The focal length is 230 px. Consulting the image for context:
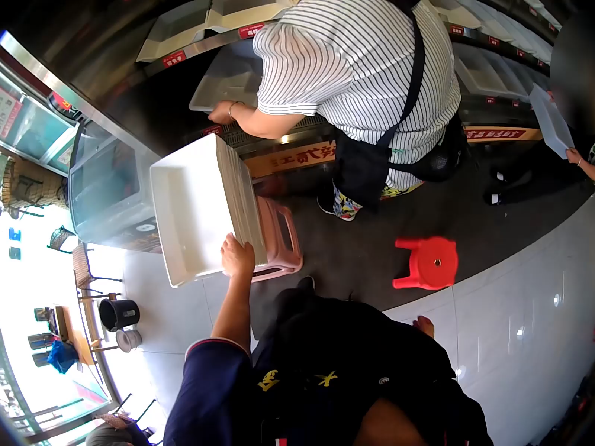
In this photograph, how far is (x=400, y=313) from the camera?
1263 mm

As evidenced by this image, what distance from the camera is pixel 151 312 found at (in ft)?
4.888

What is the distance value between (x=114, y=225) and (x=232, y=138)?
64.4cm

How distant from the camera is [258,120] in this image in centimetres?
44.7

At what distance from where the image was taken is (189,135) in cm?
83.3

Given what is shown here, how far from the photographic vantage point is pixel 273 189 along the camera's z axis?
1.277 meters

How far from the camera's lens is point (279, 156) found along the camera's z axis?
91.6cm

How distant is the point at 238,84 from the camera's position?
0.788 m

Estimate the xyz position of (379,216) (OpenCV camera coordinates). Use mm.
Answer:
(483, -39, 1292)

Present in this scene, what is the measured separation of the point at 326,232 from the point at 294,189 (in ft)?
1.291

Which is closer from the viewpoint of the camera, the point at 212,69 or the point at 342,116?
the point at 342,116

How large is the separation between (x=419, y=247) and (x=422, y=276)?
15.8cm

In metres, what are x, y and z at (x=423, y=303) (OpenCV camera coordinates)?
(0.826, 0.525, 1.271)

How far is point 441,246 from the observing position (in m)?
1.049

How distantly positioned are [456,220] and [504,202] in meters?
0.627

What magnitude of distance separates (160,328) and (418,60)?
2.071 m

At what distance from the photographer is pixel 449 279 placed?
1013 millimetres

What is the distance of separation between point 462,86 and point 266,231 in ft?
4.198

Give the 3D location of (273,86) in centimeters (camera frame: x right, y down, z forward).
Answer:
(-4.0, -22.5, 32.8)
